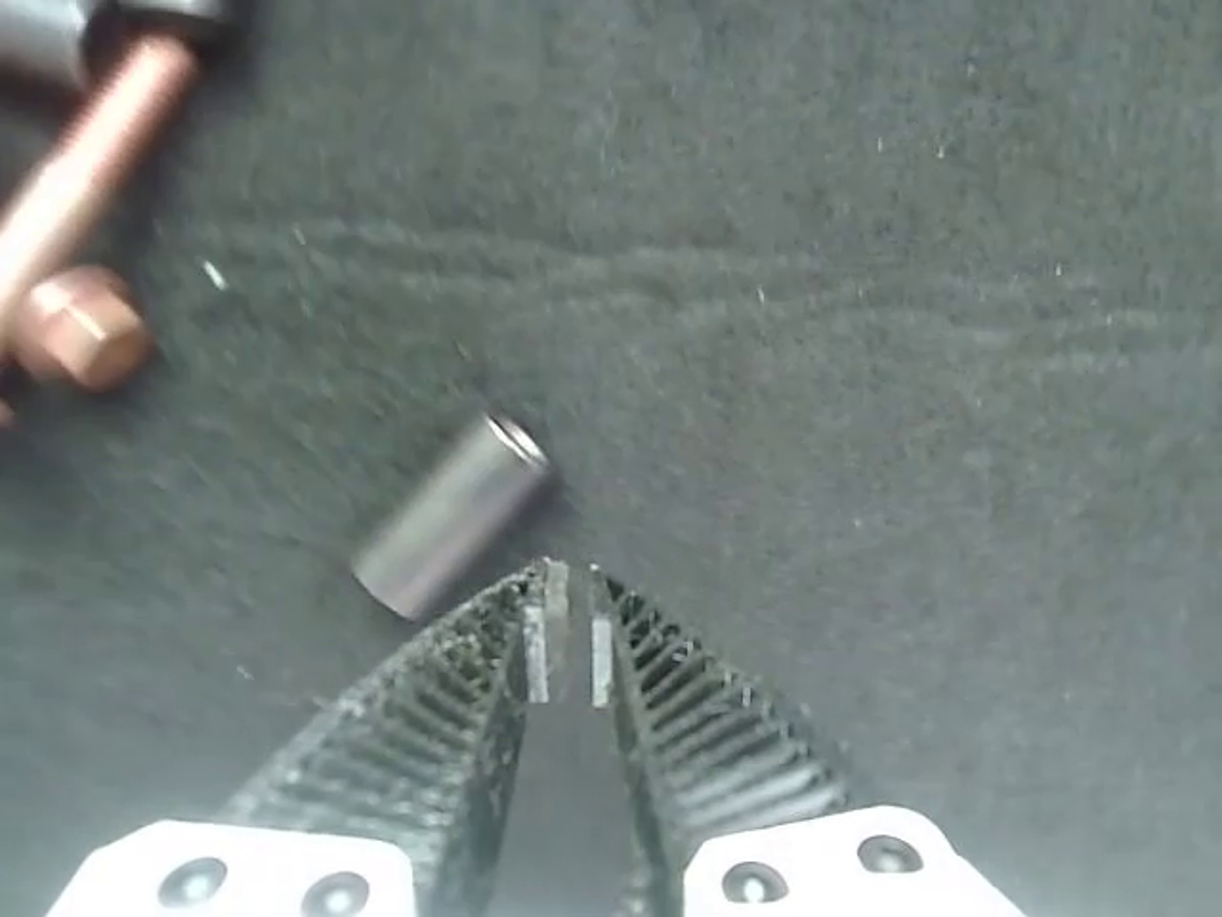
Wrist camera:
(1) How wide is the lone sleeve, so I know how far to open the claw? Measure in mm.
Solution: 16
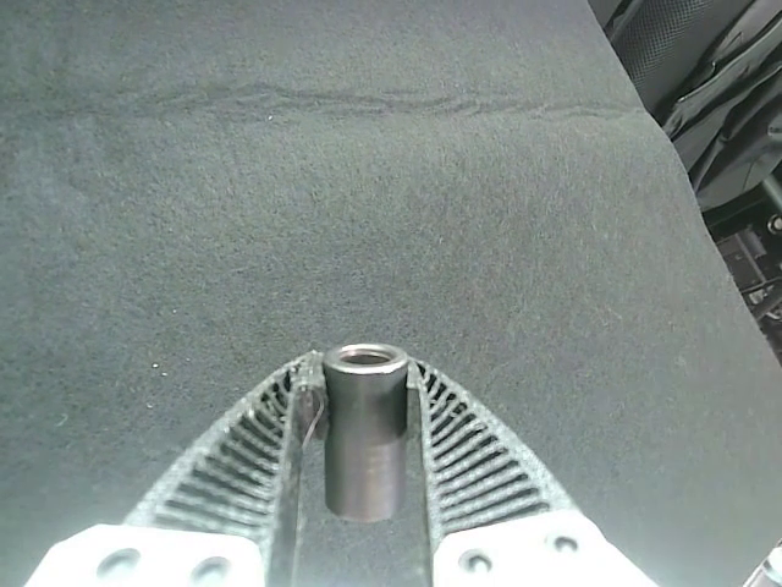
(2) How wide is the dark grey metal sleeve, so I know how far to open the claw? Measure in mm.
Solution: 18
